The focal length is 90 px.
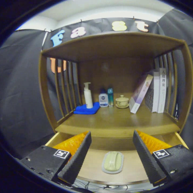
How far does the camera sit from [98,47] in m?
0.338

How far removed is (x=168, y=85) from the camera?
309 millimetres

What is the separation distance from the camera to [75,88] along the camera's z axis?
0.633 meters

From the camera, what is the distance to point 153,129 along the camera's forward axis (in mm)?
260

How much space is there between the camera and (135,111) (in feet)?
1.421

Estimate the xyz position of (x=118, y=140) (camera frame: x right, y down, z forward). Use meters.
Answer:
(0.096, 0.241, 0.358)

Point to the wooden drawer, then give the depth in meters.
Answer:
(92, 163), 0.239 meters

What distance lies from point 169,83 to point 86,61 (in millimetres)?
549

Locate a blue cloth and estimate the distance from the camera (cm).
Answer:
(86, 110), 51.8 cm

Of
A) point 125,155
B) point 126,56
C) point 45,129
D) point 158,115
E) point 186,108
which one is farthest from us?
point 45,129

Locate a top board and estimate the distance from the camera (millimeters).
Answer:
(112, 44), 298 millimeters

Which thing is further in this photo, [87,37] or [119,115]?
[119,115]

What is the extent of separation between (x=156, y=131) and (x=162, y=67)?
1.218ft

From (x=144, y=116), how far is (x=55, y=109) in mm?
1197

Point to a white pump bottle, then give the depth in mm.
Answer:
[87,95], 564 mm

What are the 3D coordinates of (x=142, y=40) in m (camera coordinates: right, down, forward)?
(0.155, -0.247, 0.225)

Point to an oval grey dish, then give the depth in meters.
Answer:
(112, 162), 0.234 meters

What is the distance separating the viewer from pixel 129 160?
223mm

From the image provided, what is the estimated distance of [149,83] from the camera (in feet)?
1.231

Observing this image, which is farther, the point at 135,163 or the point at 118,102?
the point at 118,102

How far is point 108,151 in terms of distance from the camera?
0.981ft

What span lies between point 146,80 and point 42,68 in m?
0.494

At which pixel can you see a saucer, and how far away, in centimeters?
(122,107), 52.7 centimeters
